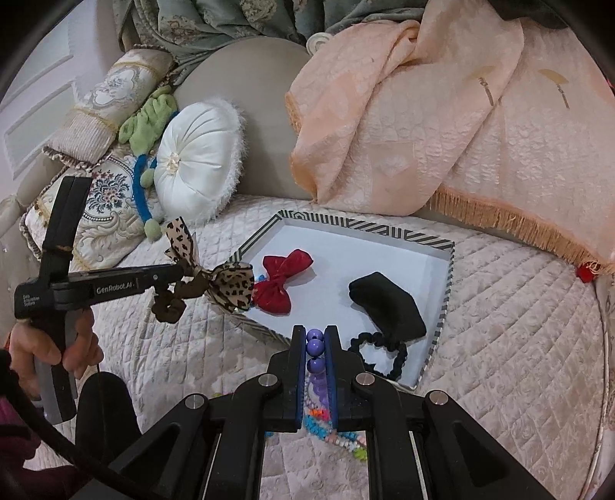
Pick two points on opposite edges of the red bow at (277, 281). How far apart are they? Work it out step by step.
Actual size ≈ 10.1 cm
Edge pixels: (264, 311), (292, 251)
Size in the image = √((292 - 264)² + (311 - 251)²) = 66 px
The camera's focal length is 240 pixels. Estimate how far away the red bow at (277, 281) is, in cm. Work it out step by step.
Depth = focal length × actual size / size in the image = 240 × 10.1 / 66 = 36.7 cm
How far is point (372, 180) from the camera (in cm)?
41.7
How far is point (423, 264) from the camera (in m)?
0.332
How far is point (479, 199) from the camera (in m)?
0.306
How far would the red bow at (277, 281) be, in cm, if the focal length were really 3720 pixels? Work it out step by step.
Depth = focal length × actual size / size in the image = 3720 × 10.1 / 66 = 569.3 cm
